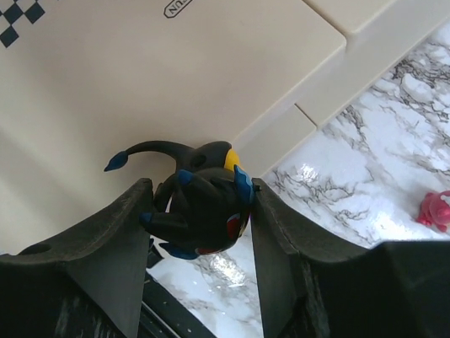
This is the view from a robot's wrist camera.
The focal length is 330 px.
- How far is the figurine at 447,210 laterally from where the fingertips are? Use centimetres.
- Best guess: 22 cm to the right.
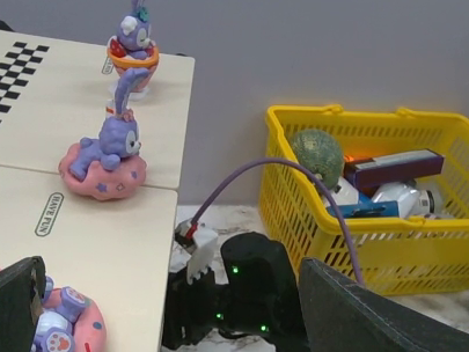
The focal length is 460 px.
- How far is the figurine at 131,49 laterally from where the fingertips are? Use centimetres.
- Best guess: 5 cm to the left.
